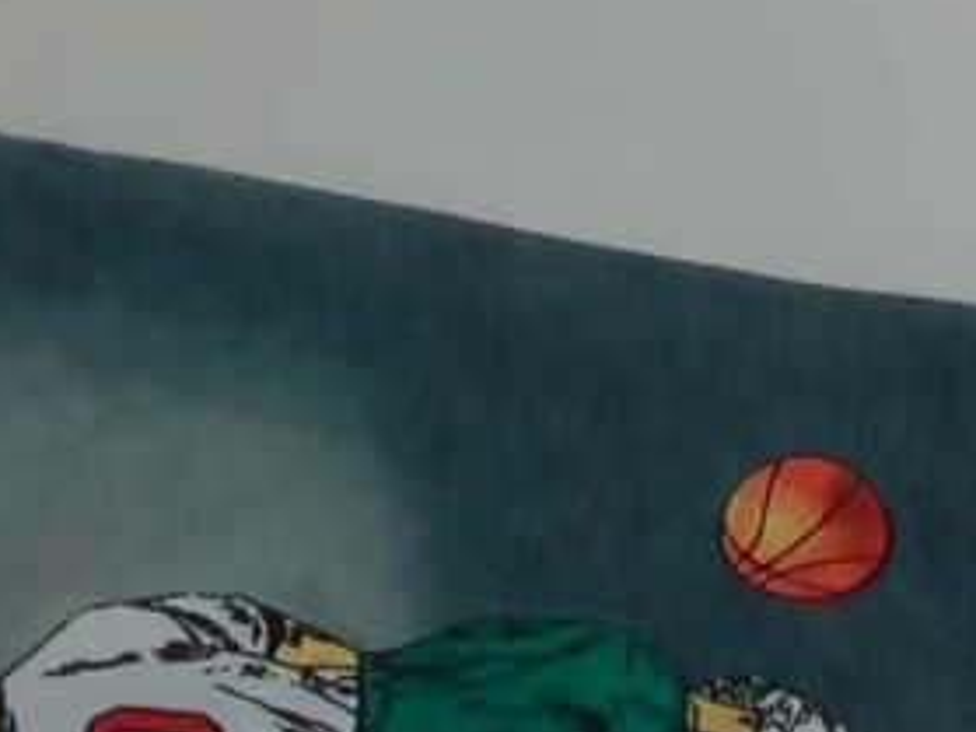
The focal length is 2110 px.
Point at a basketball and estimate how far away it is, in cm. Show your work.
Pixel: (806, 523)
Edge pixels: (725, 528), (886, 528)
Span in the image = 886 - 725 = 161 px
True span: about 2.6 cm
Depth = focal length * true span / span in the image = 2110 * 2.6 / 161 = 34.1 cm
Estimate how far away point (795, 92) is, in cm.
42.2
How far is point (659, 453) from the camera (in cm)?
35.7
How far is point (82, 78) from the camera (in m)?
0.425
